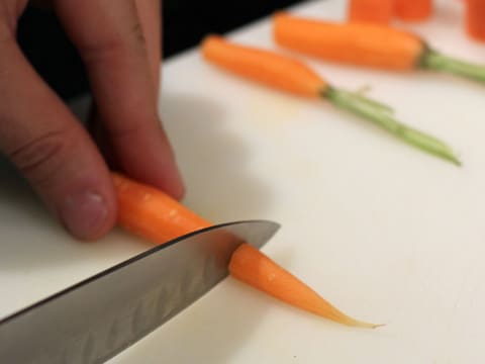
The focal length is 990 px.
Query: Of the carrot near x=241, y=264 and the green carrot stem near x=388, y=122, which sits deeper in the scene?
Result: The green carrot stem
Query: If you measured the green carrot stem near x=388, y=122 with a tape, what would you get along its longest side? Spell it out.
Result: Six centimetres
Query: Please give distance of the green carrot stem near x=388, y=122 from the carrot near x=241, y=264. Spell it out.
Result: Nine centimetres
